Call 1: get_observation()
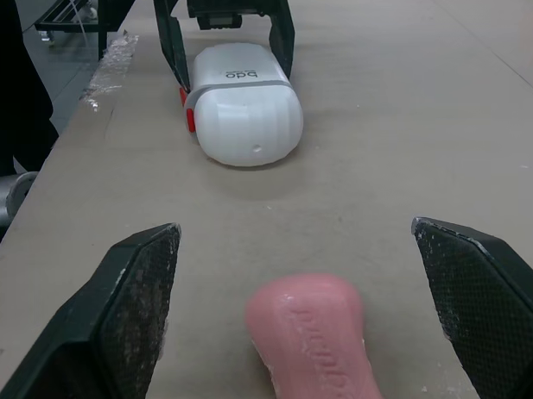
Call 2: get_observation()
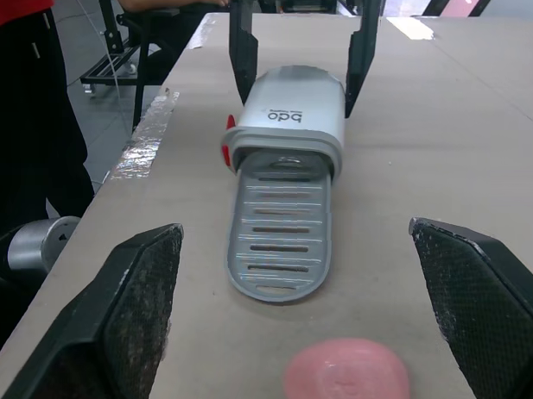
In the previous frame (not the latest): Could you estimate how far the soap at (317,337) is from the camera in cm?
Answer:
approx. 13.2 centimetres
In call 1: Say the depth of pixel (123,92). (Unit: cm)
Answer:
approx. 29.5 centimetres
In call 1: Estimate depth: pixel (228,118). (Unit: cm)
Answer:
approx. 20.4 centimetres
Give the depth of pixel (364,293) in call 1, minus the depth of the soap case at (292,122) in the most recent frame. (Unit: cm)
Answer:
-2.9 centimetres
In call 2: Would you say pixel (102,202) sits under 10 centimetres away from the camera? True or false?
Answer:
false
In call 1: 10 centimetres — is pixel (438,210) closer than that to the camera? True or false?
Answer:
false
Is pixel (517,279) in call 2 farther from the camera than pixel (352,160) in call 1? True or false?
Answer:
false
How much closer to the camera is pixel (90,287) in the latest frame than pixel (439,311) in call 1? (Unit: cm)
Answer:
2.2 centimetres
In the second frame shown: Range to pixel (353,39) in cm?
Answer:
approx. 20.4 centimetres
